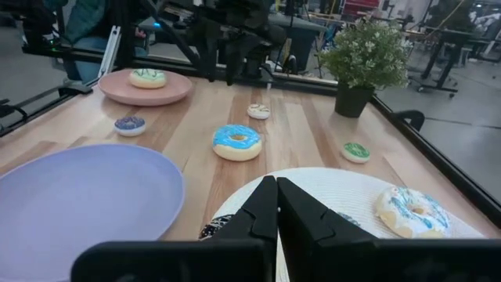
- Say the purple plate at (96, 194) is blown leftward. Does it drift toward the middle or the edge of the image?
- The edge.
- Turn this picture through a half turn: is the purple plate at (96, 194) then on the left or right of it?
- Right.
